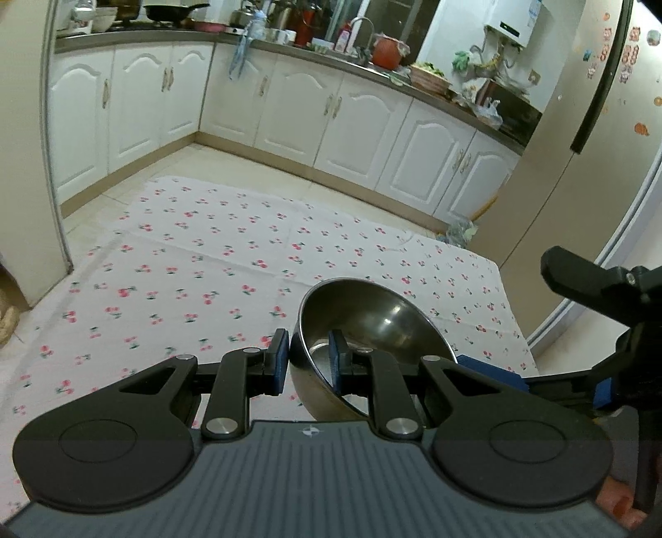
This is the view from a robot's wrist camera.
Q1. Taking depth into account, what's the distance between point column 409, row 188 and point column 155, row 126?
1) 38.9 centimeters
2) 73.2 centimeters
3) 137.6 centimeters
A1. 3)

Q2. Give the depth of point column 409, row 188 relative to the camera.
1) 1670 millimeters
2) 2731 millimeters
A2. 1)

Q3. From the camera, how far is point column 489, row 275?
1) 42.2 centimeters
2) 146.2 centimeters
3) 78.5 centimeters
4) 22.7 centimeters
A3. 1)

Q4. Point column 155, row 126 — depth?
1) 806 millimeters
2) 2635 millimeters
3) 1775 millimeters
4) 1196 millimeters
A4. 4)

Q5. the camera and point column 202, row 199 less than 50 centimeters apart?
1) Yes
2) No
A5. 1)

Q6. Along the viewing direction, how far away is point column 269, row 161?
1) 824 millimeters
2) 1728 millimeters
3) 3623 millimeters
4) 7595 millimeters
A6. 2)

